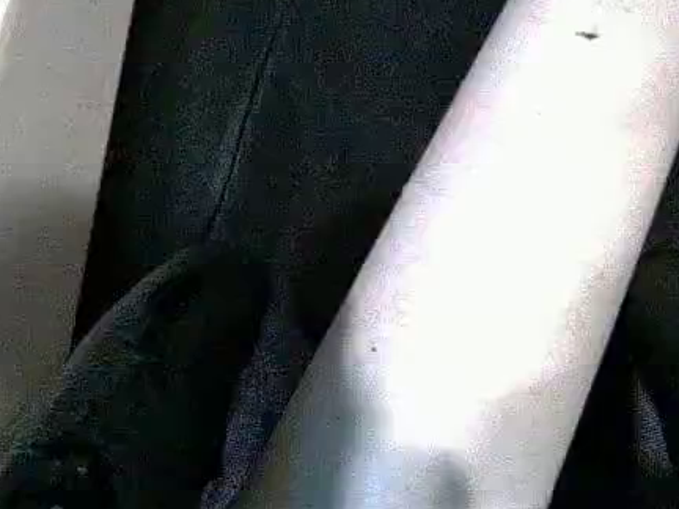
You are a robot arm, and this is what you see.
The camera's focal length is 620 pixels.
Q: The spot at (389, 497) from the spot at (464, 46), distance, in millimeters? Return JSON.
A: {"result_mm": 107}
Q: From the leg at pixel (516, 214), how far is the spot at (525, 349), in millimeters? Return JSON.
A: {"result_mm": 18}
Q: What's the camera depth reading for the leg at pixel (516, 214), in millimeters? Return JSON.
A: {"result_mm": 85}
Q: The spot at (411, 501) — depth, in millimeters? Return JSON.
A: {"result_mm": 78}
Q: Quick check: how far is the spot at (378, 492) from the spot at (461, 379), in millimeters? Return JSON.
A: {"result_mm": 17}
